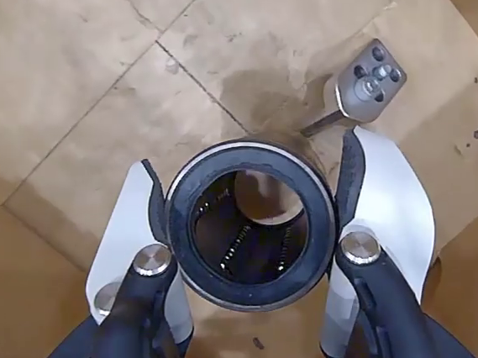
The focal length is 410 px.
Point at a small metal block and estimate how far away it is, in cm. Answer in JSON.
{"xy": [368, 81], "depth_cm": 17.1}
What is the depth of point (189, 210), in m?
0.107
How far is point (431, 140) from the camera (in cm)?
20.5
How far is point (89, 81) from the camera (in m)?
0.184
